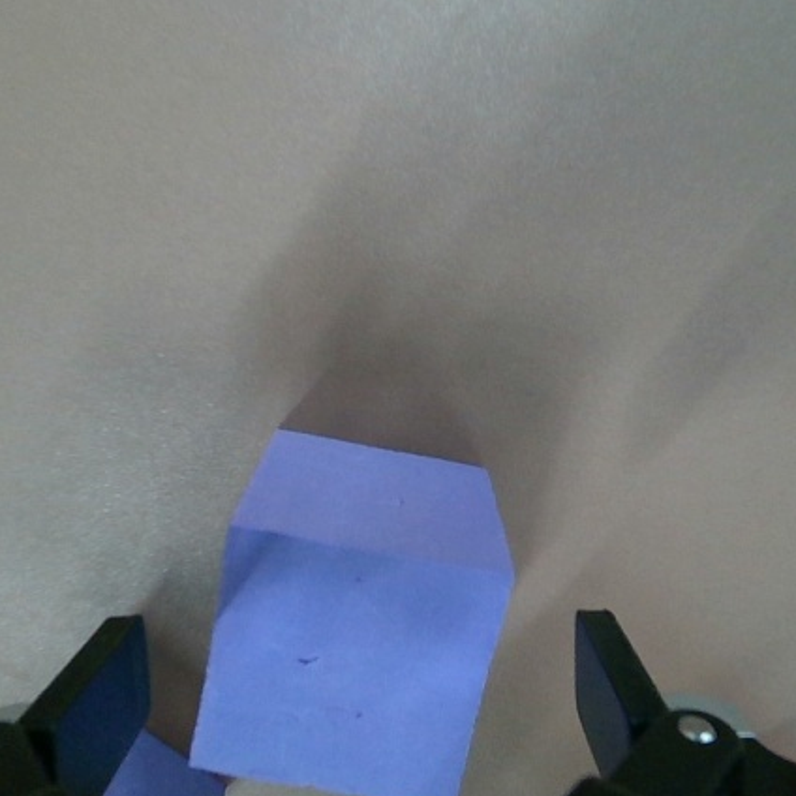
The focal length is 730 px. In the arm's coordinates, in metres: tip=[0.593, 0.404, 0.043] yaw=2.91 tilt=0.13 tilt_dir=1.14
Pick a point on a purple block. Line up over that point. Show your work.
Purple block: at (359, 661)
Where the gripper would land: (362, 626)
Offset right in the picture: about 0.000 m
Offset up in the picture: about -0.001 m
Picture right, in the arm's axes = (cos(yaw), sin(yaw)) = (cos(2.91), sin(2.91)) = (-0.973, 0.230)
Picture up, in the arm's axes = (-sin(yaw), cos(yaw)) = (-0.230, -0.973)
Move = offset right * picture right + offset up * picture up = 0.000 * (-0.973, 0.230) + (-0.001) * (-0.230, -0.973) = (0.000, 0.001) m
Goal = tip + move = (0.593, 0.404) + (0.000, 0.001) = (0.593, 0.405) m
Distance to move = sqrt(0.000^2 + 0.001^2) = 0.001 m
Lined up already (within 0.02 m)? 0.001 < 0.02, so yes
